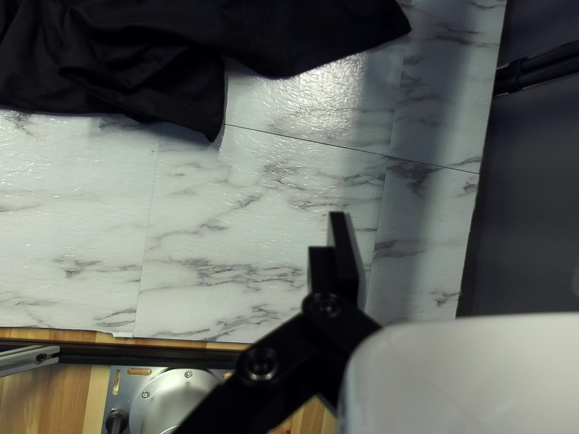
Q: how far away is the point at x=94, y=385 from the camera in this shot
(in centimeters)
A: The depth is 51.8 centimeters.
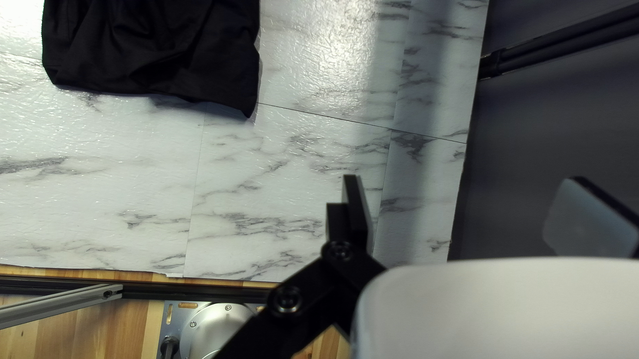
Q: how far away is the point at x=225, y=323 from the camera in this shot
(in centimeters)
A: The depth is 48.2 centimeters.
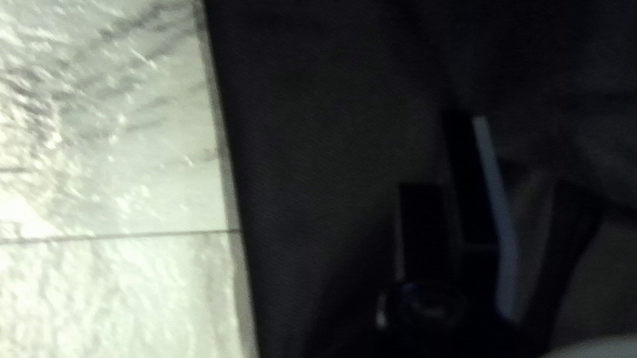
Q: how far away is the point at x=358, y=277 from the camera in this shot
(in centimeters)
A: The depth is 21.9 centimeters.
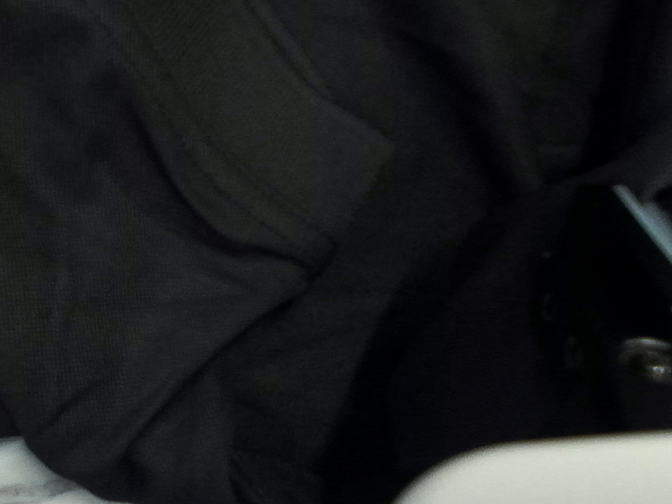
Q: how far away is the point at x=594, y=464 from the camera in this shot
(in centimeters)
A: The depth is 8.1 centimeters.
